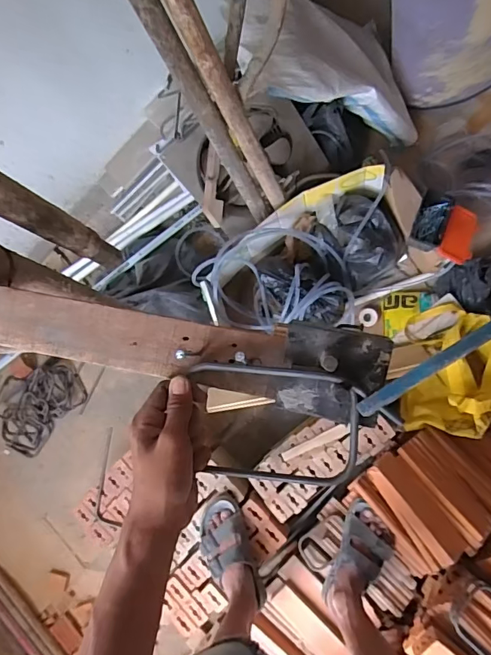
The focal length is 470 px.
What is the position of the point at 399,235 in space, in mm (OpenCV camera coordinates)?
(400, -239, 1214)

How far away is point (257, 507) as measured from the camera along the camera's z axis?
1.116 metres

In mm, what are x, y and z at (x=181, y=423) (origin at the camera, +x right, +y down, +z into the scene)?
(-53, 80, 391)

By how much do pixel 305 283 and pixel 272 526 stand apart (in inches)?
23.11

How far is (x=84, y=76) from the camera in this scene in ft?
3.710

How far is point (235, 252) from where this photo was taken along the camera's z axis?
116.8 centimetres

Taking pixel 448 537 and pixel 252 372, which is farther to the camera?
pixel 448 537

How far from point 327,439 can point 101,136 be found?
3.252 feet

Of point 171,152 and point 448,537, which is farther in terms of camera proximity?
point 171,152

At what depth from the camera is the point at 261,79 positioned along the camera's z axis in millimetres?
1035

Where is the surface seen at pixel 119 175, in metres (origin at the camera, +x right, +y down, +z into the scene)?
(-0.371, -0.447, 1.377)

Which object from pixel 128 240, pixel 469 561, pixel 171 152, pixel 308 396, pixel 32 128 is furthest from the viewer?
pixel 128 240

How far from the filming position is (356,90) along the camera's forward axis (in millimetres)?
1158

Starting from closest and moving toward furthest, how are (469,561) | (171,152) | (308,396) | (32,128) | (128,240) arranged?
(308,396) → (469,561) → (32,128) → (171,152) → (128,240)

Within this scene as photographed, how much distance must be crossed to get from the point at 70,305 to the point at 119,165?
3.428ft

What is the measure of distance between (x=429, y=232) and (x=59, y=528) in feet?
4.362

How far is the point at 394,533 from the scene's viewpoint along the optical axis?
103.7 cm

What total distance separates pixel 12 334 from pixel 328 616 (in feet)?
3.178

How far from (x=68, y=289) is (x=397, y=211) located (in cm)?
89.3

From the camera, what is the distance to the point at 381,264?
1.196 metres

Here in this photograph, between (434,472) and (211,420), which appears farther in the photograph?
(211,420)

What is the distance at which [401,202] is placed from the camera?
1204mm

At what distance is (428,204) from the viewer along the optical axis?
117.9 cm
